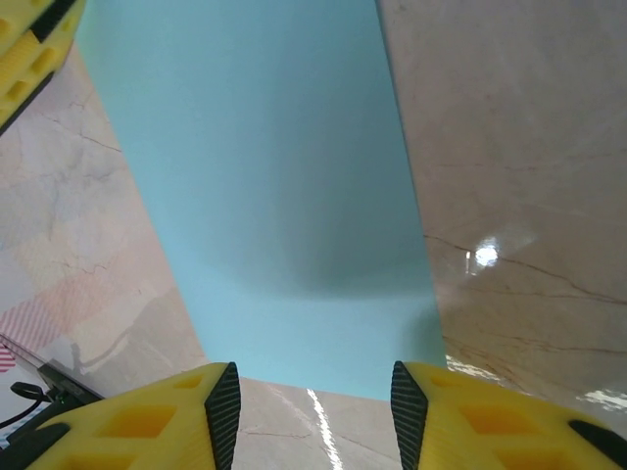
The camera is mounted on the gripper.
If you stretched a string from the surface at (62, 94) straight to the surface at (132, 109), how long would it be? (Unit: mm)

About 42 mm

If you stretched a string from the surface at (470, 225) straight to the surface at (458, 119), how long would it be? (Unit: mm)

About 20 mm

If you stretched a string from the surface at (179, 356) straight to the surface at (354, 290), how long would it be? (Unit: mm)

About 130 mm

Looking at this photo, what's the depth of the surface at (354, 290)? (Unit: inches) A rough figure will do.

About 4 in

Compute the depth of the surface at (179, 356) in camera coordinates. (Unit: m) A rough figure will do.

About 0.19 m

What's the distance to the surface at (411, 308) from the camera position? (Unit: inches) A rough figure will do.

About 4 in

